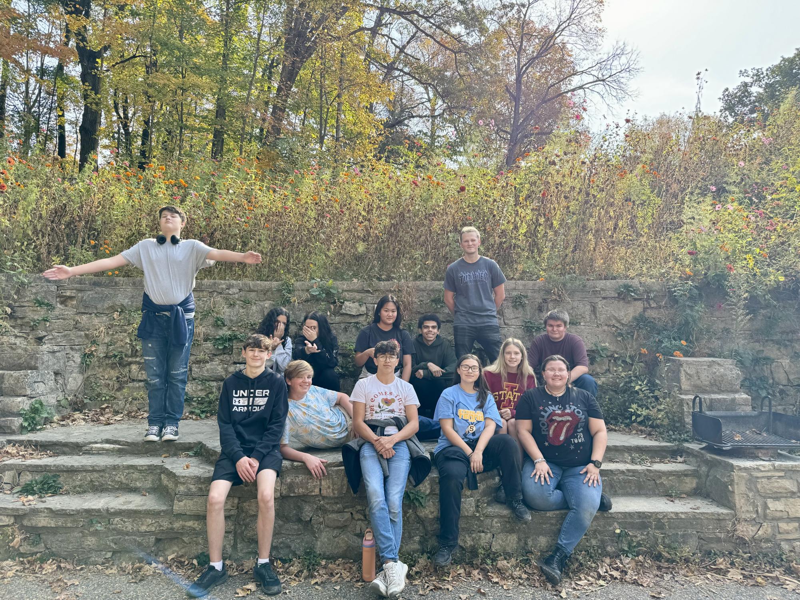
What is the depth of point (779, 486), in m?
3.471
